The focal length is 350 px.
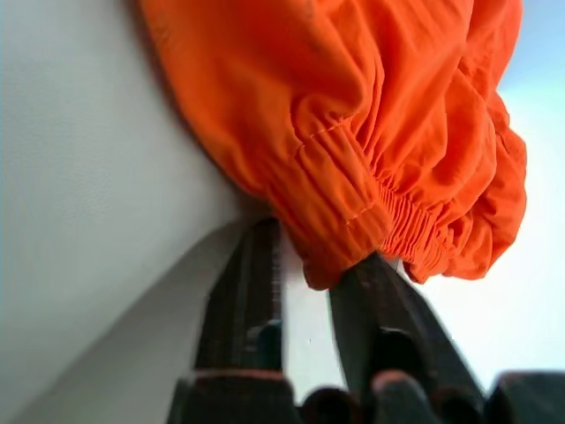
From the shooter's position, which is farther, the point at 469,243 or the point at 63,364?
the point at 469,243

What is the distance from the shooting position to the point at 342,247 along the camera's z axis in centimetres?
7.4

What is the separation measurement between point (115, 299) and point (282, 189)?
47mm

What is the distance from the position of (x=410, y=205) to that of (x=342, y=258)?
2.01 inches

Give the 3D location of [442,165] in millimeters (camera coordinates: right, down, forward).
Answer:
(58, -16, 121)

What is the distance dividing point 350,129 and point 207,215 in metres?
0.040

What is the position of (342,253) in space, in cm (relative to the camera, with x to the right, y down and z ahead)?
(1.4, 0.9, 7.4)

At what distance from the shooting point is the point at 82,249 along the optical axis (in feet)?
0.246

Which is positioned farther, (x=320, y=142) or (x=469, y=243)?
(x=469, y=243)

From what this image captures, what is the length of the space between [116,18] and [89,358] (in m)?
0.073

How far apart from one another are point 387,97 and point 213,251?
62 millimetres

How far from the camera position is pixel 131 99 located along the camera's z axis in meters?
0.069

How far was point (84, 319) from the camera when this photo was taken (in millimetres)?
76

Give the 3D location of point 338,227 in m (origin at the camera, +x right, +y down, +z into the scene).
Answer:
(0.013, 0.003, 0.075)

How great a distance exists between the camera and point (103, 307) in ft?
0.257

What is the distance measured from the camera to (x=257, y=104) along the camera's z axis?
7.6 cm

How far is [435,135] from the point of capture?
0.112m

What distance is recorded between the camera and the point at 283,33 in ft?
0.235

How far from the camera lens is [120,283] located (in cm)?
8.1

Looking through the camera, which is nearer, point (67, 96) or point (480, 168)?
point (67, 96)

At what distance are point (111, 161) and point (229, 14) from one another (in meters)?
0.039
